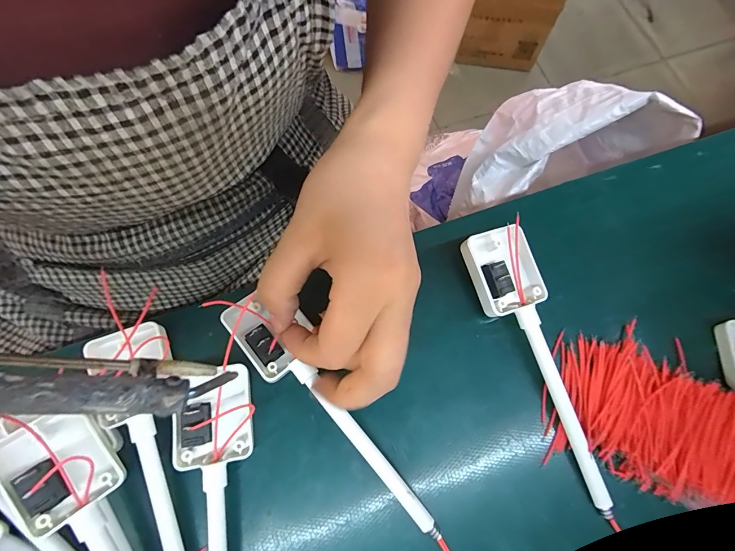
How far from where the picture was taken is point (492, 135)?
47.9cm

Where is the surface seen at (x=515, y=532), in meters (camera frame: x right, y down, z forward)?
(0.076, 0.132, 0.184)

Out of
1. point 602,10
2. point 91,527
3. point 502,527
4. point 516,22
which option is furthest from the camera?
point 602,10

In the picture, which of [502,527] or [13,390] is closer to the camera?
[13,390]

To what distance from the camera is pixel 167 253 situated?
0.264 metres

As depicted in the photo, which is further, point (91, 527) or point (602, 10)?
point (602, 10)

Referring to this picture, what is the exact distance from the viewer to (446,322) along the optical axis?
21.4 centimetres

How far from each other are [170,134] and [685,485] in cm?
28.7

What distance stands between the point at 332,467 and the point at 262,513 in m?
0.041

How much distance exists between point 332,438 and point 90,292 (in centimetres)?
24.2

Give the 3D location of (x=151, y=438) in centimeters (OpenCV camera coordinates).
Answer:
(-11.1, 8.4, 18.4)

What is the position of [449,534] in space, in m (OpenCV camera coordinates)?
(0.042, 0.131, 0.181)

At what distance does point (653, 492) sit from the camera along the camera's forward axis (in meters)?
0.185

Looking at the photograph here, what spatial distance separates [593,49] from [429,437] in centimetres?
142.4

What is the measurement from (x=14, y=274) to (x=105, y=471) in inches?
8.40

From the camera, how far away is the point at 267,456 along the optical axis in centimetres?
19.1

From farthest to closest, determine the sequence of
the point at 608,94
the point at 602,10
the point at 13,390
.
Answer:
1. the point at 602,10
2. the point at 608,94
3. the point at 13,390

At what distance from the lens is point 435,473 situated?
18.8 centimetres

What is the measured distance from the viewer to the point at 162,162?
149 millimetres

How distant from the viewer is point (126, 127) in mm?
129

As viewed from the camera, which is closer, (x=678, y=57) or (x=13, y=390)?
(x=13, y=390)

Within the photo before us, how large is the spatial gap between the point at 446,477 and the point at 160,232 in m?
0.243

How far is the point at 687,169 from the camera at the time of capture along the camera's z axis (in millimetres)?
247
